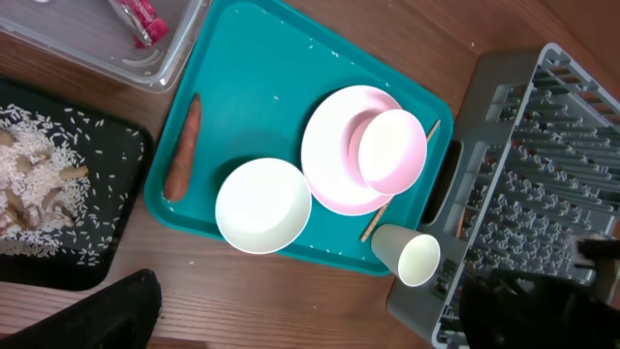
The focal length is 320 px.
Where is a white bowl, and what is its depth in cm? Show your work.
Pixel: (263, 203)
Opposite edges: (216, 206), (311, 206)
Apparent span = 311 - 216 = 95 px
Physical span ≈ 11.8 cm
Distance = focal length × physical span / apparent span = 320 × 11.8 / 95 = 39.7 cm
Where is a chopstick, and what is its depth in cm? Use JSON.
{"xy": [436, 126], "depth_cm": 52.6}
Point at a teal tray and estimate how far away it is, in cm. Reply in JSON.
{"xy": [272, 62], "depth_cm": 40.0}
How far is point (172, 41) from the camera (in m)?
0.34
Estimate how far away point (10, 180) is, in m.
0.31
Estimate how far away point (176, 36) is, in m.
0.34
